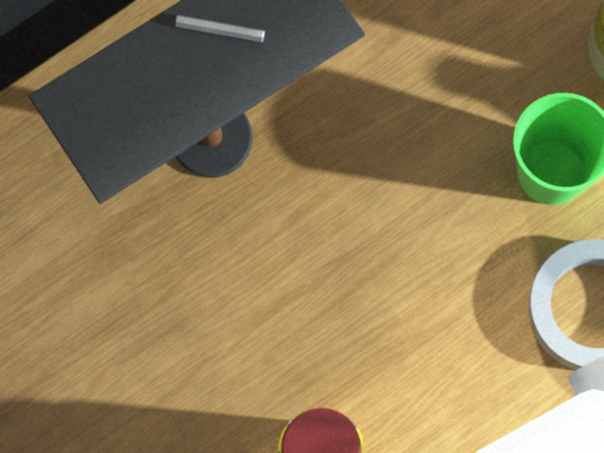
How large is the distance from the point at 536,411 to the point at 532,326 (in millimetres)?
70

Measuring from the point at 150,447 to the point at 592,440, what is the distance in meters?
0.59

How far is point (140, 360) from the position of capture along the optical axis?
5.452 feet

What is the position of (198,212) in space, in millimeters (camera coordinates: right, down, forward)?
(-88, -12, 1691)

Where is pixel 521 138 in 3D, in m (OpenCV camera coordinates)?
(0.180, -0.072, 1.638)

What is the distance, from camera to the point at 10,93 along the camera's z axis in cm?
171.8

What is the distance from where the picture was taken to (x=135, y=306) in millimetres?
1673

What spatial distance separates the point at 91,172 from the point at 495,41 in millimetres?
418

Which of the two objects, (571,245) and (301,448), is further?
(571,245)

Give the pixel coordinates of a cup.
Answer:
(559,147)

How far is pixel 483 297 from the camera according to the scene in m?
1.67

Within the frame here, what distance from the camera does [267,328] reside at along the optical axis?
166.7 centimetres

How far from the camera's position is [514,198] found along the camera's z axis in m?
1.69

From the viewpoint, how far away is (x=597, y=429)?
3.737 ft

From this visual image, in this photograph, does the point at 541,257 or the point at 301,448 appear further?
the point at 541,257

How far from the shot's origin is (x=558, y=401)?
1650 millimetres

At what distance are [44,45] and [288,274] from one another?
350 millimetres

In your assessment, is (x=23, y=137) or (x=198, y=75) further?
(x=23, y=137)
